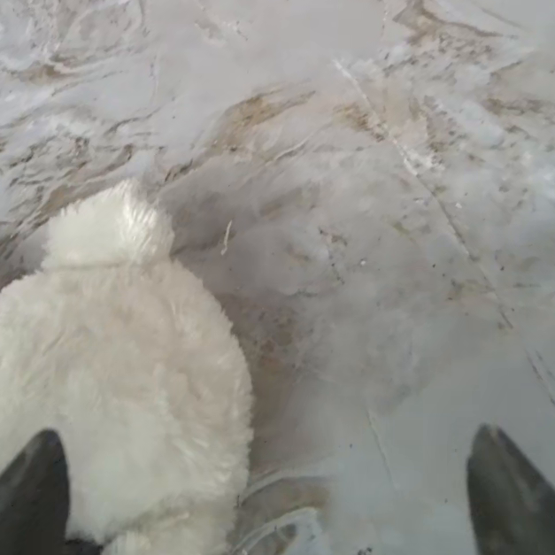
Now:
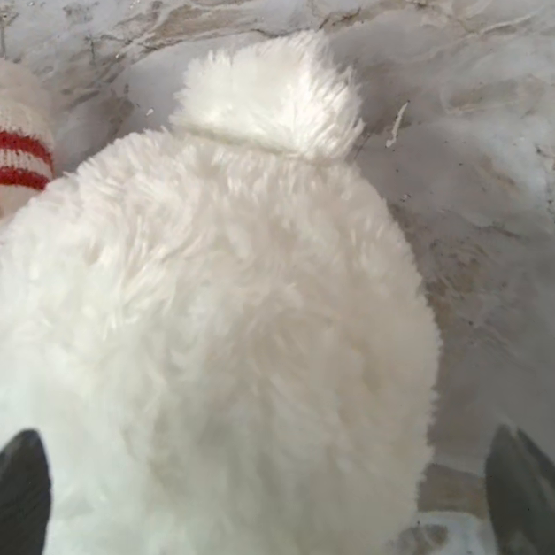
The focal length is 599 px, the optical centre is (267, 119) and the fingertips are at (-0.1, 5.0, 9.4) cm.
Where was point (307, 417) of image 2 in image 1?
[151, 421]
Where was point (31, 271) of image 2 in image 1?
out of view
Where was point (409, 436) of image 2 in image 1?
[228, 422]
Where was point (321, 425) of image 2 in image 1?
[161, 423]
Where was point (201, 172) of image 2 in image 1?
[64, 290]
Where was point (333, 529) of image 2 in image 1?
[177, 486]
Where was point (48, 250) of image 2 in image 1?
out of view
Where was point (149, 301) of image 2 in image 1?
[39, 380]
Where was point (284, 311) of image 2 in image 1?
[129, 361]
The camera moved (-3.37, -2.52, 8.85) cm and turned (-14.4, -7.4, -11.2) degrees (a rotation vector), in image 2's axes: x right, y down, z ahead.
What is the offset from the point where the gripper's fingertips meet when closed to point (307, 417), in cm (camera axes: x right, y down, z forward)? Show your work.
Same point in image 1: (151, 421)
Lens distortion: small
Without the rotation = (151, 421) rotated by (14.4, 7.4, 11.2) degrees = (199, 229)
Disparity in y = 229 - 417 = -188 px
Pixels from centre = 229 - 119 = 110 px
Depth = (focal length * move down - pixels from centre * move ahead) / disparity = (599 * (-2.52) - 110 * 8.85) / (-188) = (-1509.48 - 973.5) / (-188) = -2482.98 / (-188) = 13.2 cm
Right of the camera ≈ 0.9 cm
Down from the camera ≈ 6.1 cm
Offset = (right, down, depth) - fingertips = (0.9, 6.1, 13.2) - (-0.1, 5.0, 9.4) = (1.0, 1.1, 3.8) cm
Between the fingers? no
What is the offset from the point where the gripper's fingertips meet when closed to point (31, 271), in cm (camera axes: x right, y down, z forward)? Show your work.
Same point in image 1: out of view, so can't triangulate
Depth ≈ 14.2 cm
Right of the camera ≈ -5.6 cm
Down from the camera ≈ 3.4 cm
Offset = (right, down, depth) - fingertips = (-5.6, 3.4, 14.2) - (-0.1, 5.0, 9.4) = (-5.5, -1.6, 4.8) cm
Between the fingers? no
